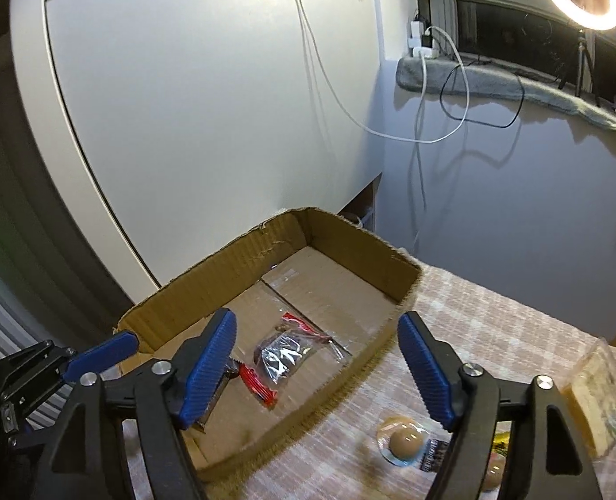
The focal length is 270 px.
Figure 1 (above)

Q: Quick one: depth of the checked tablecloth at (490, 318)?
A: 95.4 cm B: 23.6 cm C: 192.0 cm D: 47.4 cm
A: B
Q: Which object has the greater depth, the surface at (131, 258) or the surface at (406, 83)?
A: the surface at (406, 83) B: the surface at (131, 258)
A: A
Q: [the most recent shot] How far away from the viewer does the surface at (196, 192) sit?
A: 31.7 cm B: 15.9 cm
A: A
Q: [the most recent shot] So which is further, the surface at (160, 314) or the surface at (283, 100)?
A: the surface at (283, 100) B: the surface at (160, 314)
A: A
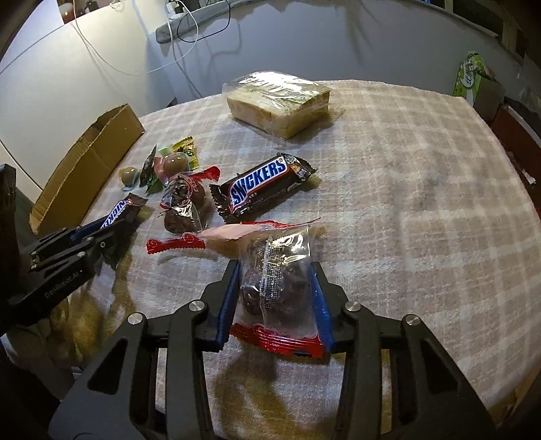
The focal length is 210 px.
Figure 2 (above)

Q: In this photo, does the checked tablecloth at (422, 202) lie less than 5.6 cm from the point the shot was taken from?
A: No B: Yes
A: A
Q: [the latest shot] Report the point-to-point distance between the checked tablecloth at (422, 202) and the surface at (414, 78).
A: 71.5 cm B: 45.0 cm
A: A
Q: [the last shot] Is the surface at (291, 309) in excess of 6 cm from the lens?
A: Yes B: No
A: A
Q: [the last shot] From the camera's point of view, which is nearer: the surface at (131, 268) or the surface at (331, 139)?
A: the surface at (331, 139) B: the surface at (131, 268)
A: B
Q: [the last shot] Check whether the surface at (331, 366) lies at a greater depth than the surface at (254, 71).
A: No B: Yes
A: A
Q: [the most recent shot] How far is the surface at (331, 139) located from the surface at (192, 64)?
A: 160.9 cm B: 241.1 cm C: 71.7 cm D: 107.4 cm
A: C
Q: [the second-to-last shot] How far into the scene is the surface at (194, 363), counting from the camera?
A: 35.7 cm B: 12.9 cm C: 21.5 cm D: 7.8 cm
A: D
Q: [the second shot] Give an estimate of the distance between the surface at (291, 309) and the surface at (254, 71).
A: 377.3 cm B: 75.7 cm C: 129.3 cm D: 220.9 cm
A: B
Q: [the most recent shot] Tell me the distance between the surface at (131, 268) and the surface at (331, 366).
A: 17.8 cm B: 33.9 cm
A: A
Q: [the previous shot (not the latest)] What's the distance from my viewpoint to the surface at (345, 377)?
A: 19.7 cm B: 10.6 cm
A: A
